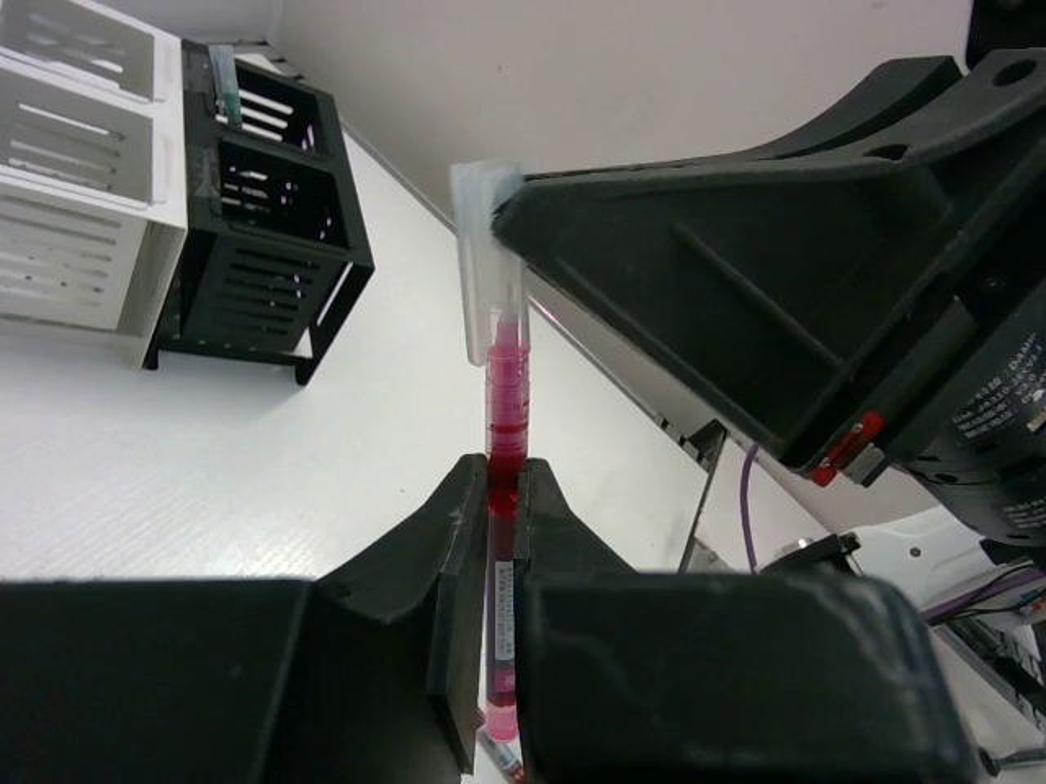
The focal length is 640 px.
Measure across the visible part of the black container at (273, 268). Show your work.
True size ≈ 20.9 cm
Edges: (254, 360), (286, 81)
Size in pixels = √((286 - 254)² + (360 - 81)²) = 281 px
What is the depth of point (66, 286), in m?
0.355
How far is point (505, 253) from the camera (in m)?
0.127
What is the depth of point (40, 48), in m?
0.397
